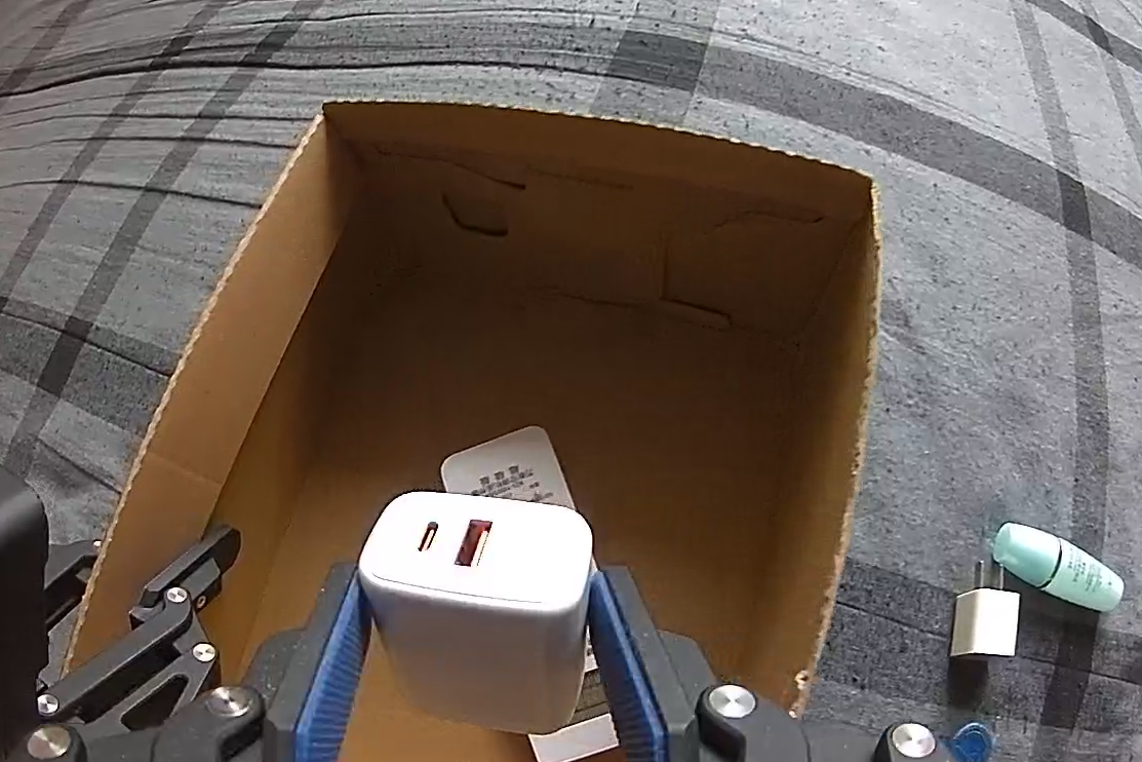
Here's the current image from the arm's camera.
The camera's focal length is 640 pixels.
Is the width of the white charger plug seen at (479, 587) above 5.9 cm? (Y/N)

N

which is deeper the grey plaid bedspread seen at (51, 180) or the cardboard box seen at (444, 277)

the grey plaid bedspread

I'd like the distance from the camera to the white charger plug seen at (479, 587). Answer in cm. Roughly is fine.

10 cm

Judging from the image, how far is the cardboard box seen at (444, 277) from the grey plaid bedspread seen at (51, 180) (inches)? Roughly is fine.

16 in

